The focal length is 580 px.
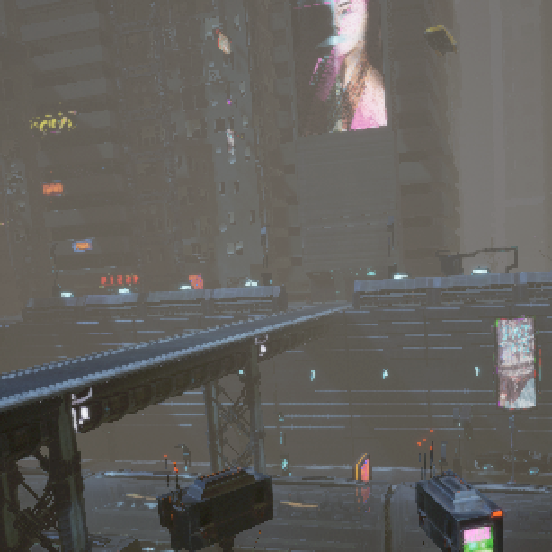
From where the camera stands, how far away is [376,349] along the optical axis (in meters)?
41.4

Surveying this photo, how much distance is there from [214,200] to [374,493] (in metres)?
38.7

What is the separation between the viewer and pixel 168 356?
22362mm

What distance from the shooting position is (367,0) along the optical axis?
70.8 m

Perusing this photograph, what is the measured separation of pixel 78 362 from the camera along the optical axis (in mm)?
22749

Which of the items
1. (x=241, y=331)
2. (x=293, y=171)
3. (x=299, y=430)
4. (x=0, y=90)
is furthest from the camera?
(x=0, y=90)

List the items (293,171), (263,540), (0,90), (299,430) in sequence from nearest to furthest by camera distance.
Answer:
(263,540) < (299,430) < (293,171) < (0,90)

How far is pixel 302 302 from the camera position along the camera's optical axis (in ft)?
180

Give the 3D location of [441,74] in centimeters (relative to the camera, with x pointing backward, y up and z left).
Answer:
(-7207, 2447, -2084)

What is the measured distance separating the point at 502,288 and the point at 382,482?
16053mm

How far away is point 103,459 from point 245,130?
33169mm

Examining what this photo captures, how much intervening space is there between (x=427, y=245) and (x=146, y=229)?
29265mm

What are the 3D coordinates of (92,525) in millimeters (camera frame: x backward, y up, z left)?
(-31123, -13463, 9580)

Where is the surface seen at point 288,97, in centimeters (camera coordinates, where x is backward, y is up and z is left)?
(-5924, 1701, -176)

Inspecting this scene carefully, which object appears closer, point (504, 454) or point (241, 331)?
point (241, 331)

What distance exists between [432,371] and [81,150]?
4198cm

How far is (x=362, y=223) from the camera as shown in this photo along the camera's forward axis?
53.0 m

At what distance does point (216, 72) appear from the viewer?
59552 mm

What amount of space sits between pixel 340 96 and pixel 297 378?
4193 centimetres

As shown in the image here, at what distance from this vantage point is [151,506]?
3043 cm

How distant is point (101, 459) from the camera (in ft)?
168

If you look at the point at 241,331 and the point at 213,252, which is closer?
the point at 241,331

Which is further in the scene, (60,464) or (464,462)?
(464,462)
